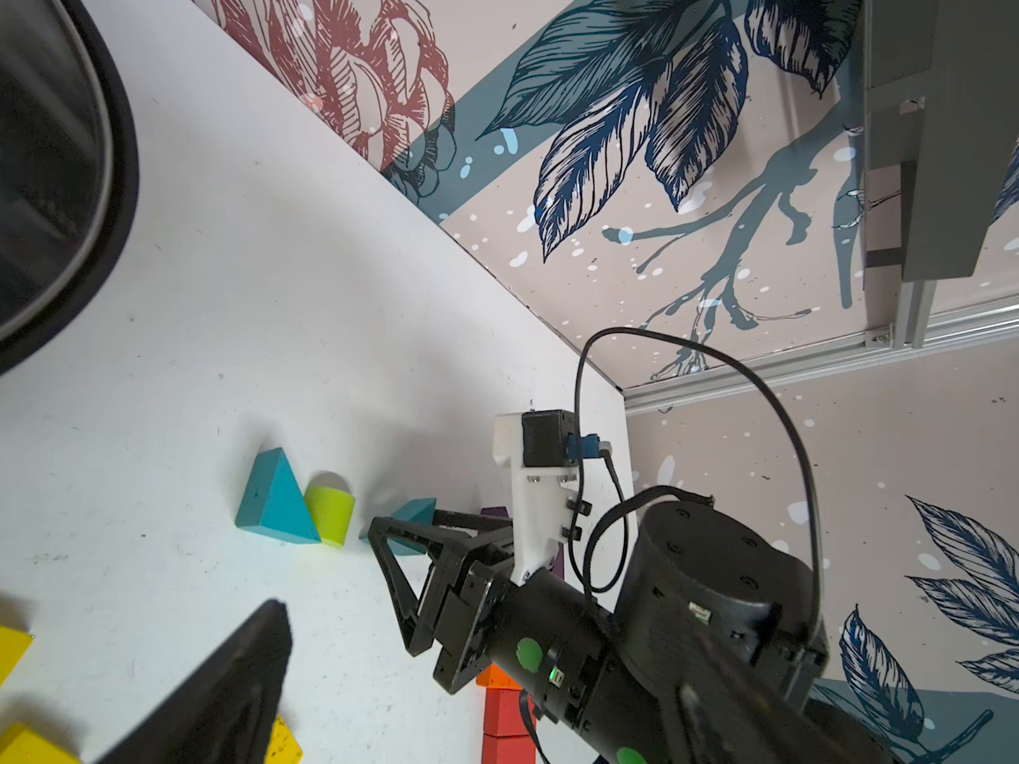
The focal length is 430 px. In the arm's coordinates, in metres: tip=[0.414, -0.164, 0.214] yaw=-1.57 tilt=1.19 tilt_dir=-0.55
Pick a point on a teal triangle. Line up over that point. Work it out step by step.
Teal triangle: pixel (274, 513)
Going straight down, the gripper lands at: (139, 605)
Error right in the image ≈ 0.041 m
Error up in the image ≈ 0.042 m
Image right, in the arm's axes = (cos(yaw), sin(yaw)) = (cos(-1.57), sin(-1.57)) = (0.001, -1.000)
Image up, in the arm's axes = (-sin(yaw), cos(yaw)) = (1.000, 0.001)
Move = error right · image right + error up · image up = 0.041 · (0.001, -1.000) + 0.042 · (1.000, 0.001) = (0.042, -0.041) m
Target = tip + move = (0.414, -0.164) + (0.042, -0.041) = (0.456, -0.205) m
Length of the move = √(0.042² + (-0.041)²) = 0.059 m
Already lined up (within 0.02 m)? 0.059 ≥ 0.02, so no
